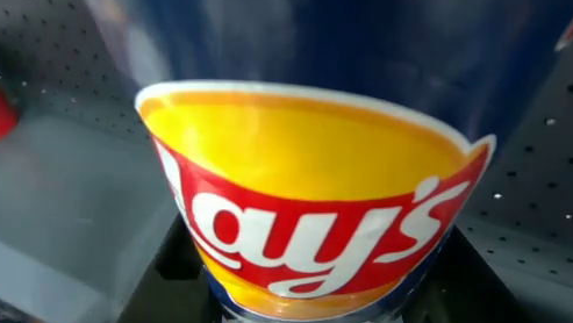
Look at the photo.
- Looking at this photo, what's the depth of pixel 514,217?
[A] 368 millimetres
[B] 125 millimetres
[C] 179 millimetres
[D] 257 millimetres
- [D] 257 millimetres
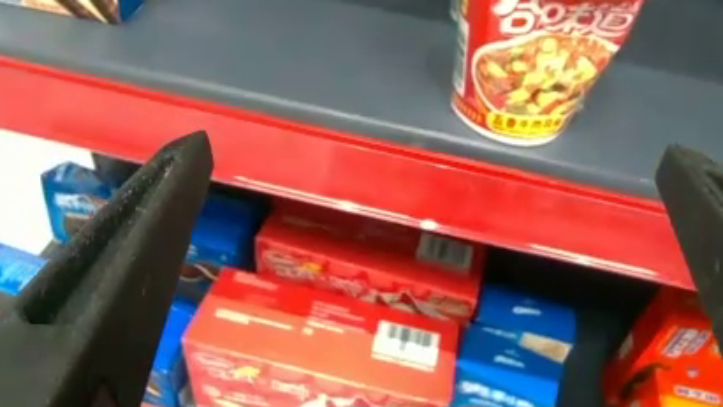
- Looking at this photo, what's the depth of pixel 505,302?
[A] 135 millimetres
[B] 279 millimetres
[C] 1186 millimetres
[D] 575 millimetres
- [D] 575 millimetres
